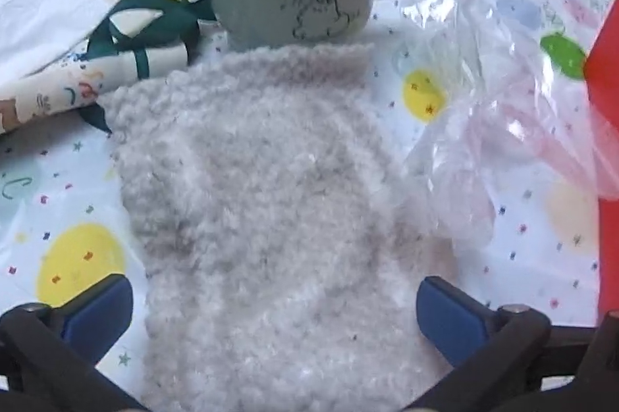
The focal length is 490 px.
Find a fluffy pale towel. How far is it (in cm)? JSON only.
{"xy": [286, 266], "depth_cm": 16.1}
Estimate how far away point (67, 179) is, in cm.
21.4
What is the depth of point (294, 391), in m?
0.135
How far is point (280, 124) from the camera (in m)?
0.208
